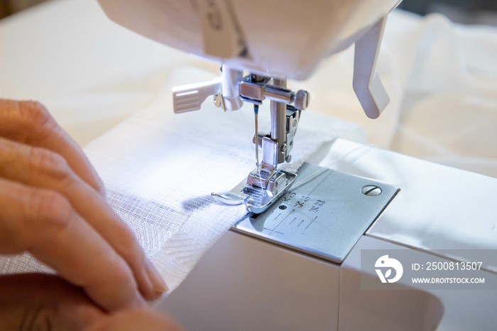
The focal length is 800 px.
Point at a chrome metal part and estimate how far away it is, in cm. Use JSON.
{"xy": [321, 214], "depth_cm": 32.4}
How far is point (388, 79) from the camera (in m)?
0.452
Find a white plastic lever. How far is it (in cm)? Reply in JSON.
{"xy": [368, 72], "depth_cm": 31.1}
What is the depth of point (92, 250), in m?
0.262
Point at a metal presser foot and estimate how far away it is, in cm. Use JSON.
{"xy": [268, 143], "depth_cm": 32.6}
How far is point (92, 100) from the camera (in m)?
0.462
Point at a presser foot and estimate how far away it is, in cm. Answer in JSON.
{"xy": [258, 193], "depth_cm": 33.4}
